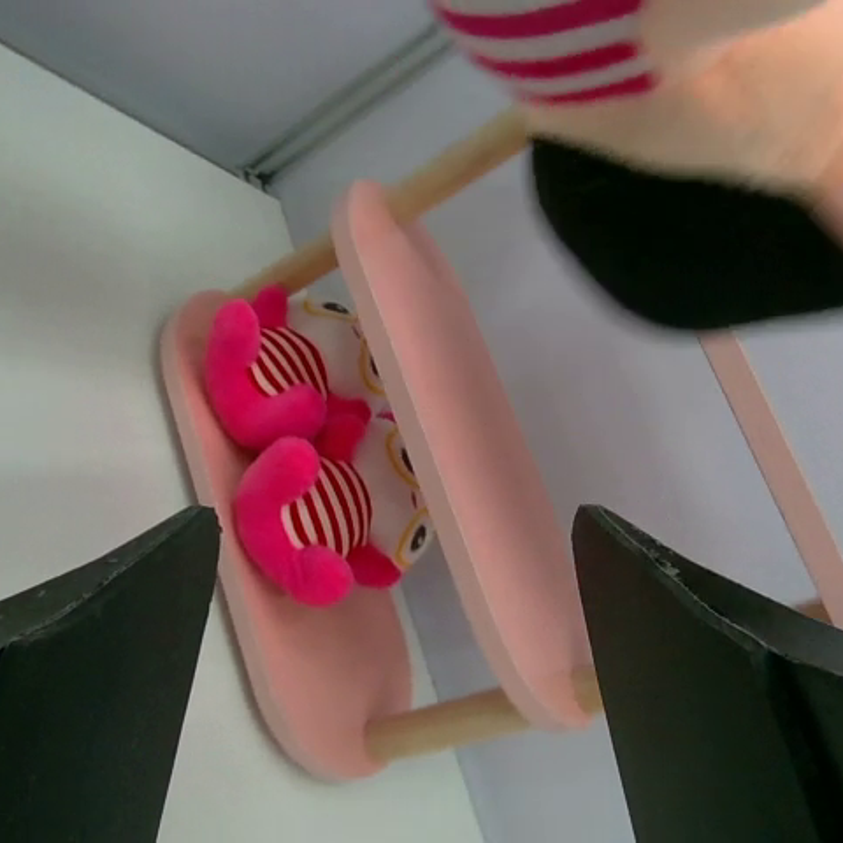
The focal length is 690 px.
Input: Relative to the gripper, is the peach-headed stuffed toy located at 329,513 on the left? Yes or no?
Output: yes
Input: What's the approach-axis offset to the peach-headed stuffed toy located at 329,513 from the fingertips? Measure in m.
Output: Estimated 0.179 metres.
